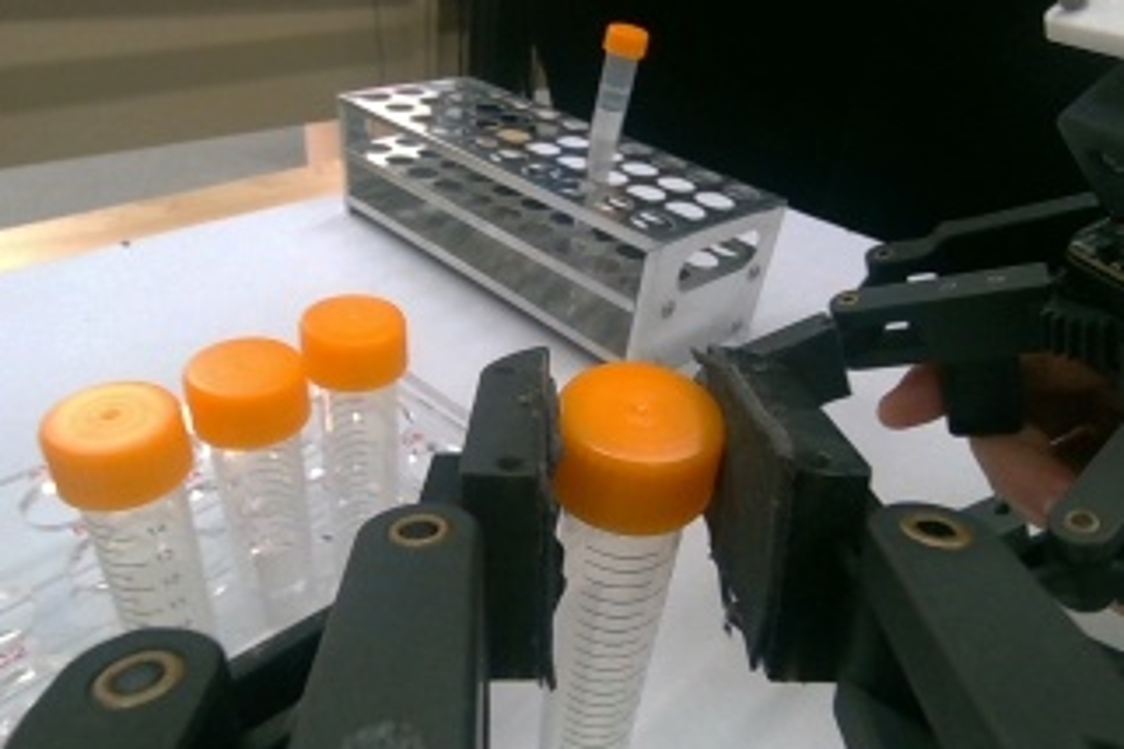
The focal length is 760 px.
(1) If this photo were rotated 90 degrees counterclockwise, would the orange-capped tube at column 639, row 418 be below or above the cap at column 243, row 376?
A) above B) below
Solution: A
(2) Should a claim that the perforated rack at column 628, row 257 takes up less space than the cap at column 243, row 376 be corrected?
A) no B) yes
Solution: B
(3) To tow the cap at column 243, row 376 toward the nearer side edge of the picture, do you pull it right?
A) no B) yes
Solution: A
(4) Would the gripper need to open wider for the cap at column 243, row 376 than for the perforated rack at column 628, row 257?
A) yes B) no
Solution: B
